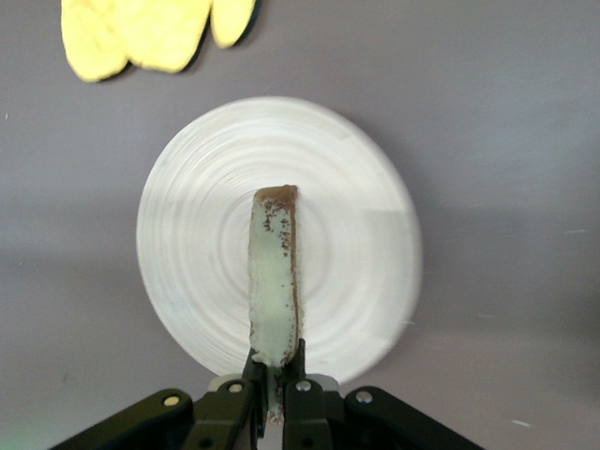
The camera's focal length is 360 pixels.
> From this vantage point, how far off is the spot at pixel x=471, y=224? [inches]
13.5
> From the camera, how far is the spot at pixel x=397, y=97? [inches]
13.6
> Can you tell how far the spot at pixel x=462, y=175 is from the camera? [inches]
13.4
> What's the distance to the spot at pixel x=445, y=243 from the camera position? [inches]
13.9
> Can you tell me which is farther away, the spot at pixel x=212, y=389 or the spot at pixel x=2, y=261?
spot at pixel x=2, y=261
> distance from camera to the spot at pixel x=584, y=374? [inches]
13.1
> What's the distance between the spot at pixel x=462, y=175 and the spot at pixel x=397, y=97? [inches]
3.8
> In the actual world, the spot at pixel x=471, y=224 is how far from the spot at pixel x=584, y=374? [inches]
6.7
